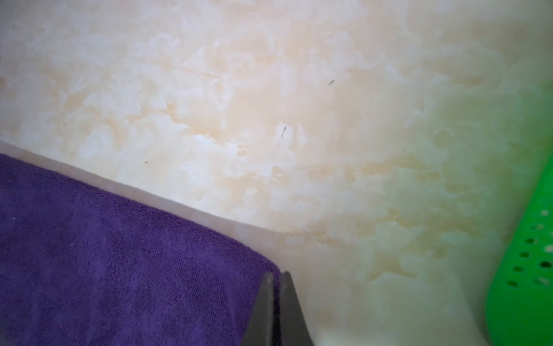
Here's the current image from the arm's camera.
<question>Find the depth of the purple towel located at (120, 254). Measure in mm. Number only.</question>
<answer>125</answer>
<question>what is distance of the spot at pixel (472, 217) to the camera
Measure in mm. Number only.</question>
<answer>116</answer>
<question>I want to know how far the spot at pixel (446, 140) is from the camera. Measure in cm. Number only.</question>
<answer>12.5</answer>
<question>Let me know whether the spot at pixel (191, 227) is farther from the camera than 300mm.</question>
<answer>no</answer>
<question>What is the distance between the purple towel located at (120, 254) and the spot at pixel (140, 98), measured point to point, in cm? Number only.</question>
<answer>10.5</answer>
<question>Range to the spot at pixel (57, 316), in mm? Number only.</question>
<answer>121</answer>
